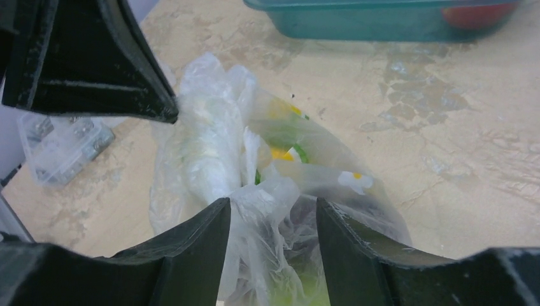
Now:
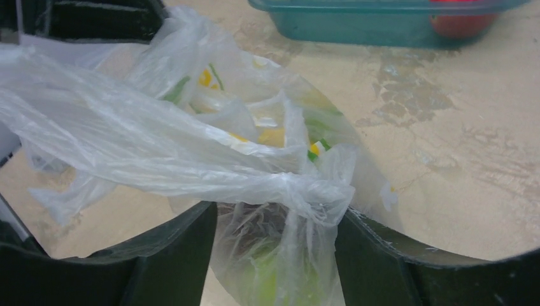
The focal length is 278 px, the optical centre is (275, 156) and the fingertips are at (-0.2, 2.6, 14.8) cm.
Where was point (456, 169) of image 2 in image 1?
[472, 178]
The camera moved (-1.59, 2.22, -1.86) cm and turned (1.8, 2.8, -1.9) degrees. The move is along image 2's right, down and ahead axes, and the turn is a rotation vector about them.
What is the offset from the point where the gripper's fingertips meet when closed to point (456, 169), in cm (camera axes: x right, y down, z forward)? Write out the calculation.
Match in image 1: (472, 178)
Lens distortion: small
Corrected for the turn = (472, 178) rotated by (-1.8, -2.8, 1.9) degrees = (452, 192)
Parallax in y = 192 - 169 = 23 px
Pixels from centre = 192 - 156 = 36 px
Depth = (focal length * move down - pixels from centre * move ahead) / parallax = (278 * 2.22 - 36 * (-1.86)) / 23 = (617.16 - (-66.96)) / 23 = 684.12 / 23 = 29.7 cm
Right of the camera ~ 19.6 cm
Down from the camera ~ 1.4 cm
From the fingertips = (right, down, depth) - fingertips = (19.6, 1.4, 29.7) - (-0.2, 2.6, 14.8) = (19.8, -1.2, 14.9) cm
Would the fingertips close on that exact spot? no
